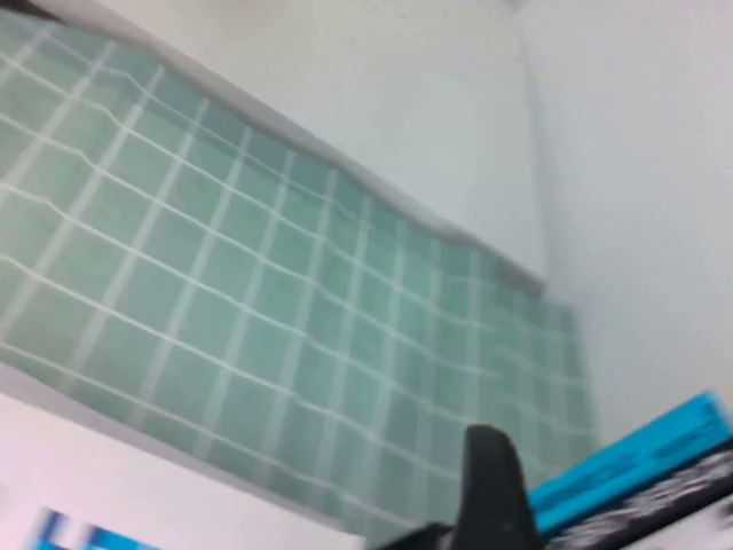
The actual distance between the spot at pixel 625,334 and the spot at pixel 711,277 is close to 0.080 m.
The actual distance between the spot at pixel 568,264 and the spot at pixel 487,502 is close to 0.618 m.
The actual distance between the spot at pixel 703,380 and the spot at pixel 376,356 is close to 0.252 m.
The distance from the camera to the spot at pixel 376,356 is 0.459 m.
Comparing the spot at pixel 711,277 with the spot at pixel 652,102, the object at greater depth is the spot at pixel 652,102.
